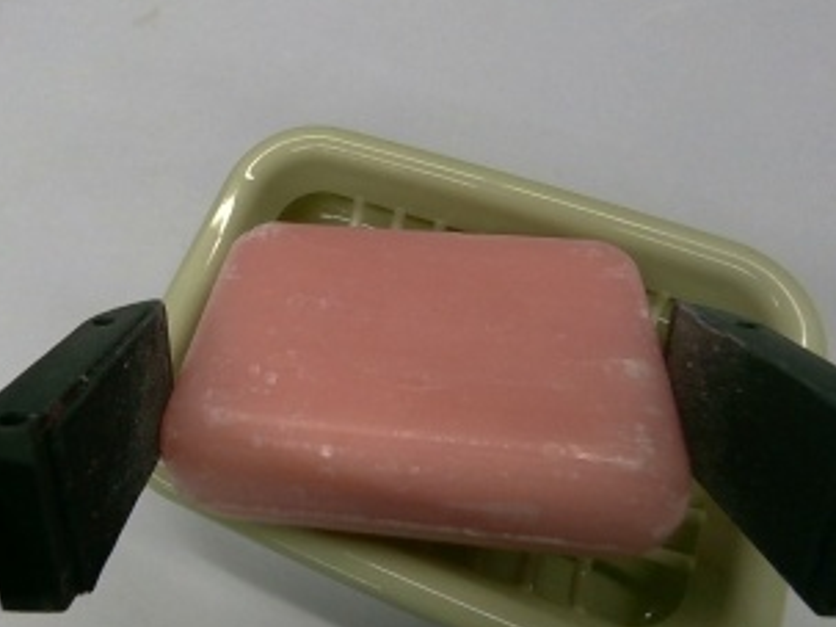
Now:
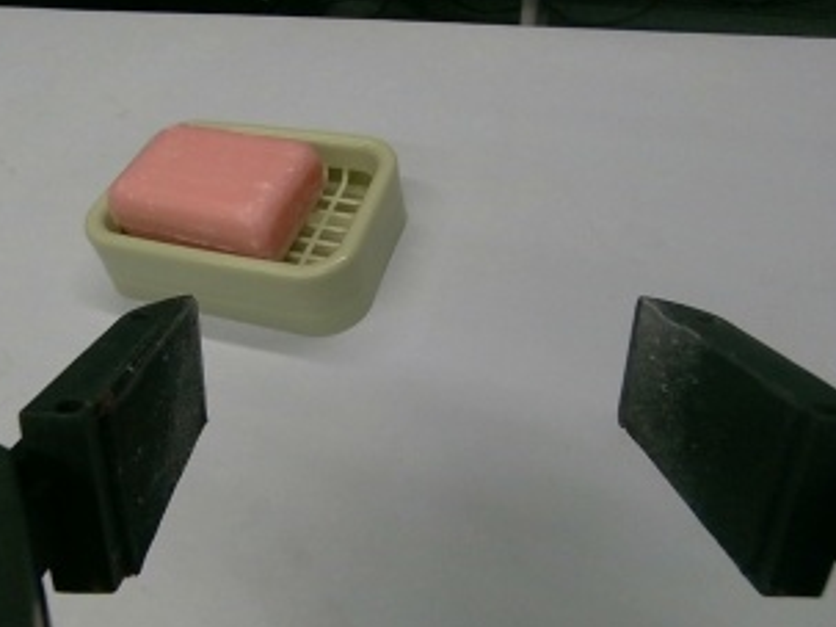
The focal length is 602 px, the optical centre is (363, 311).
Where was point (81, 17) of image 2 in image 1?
out of view
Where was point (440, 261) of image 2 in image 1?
hidden
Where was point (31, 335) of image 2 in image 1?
hidden
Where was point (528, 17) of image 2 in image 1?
out of view
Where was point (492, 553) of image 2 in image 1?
out of view
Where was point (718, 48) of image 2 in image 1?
out of view
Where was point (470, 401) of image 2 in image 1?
out of view
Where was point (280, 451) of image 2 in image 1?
out of view
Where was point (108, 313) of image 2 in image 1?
[174, 538]
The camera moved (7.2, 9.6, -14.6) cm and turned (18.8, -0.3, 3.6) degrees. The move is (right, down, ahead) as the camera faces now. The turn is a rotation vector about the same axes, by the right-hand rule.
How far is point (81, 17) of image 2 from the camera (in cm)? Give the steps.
Same point in image 1: out of view, so can't triangulate
Depth by eye: about 45.3 cm
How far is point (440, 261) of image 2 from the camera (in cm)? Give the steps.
Same point in image 1: hidden, so can't triangulate
Depth by eye: about 25.3 cm
